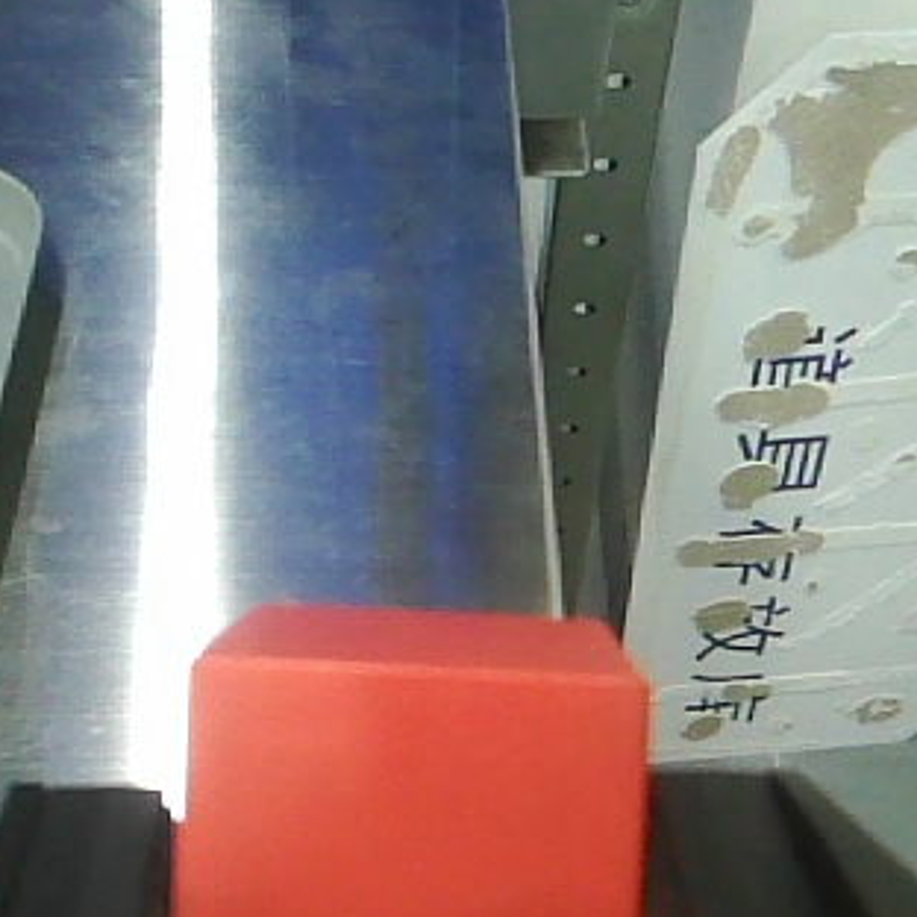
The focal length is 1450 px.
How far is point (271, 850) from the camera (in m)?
0.104
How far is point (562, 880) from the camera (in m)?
0.103
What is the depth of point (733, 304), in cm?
88.3
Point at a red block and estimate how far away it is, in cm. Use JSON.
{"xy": [412, 839], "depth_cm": 10.3}
